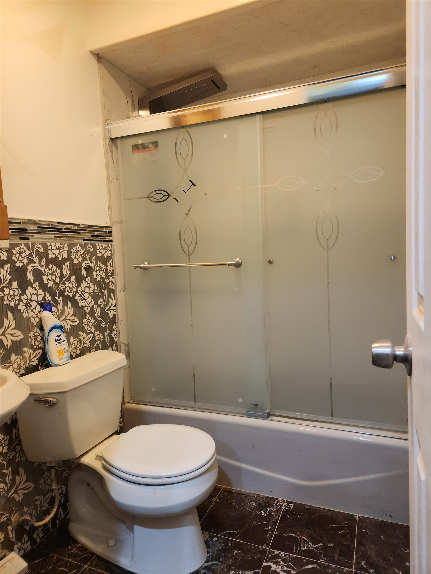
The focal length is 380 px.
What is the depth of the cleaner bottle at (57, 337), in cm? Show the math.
Opposite edges: (47, 302), (60, 365)
Actual size ≈ 25.7 cm
Size in the image = √((60 - 47)² + (365 - 302)²) = 64 px
Distance = focal length · actual size / size in the image = 380 · 25.7 / 64 = 152.6 cm
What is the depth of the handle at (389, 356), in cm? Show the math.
Opposite edges: (371, 355), (411, 355)
Actual size ≈ 6.9 cm
Size in the image = 411 - 371 = 40 px
Distance = focal length · actual size / size in the image = 380 · 6.9 / 40 = 65.5 cm
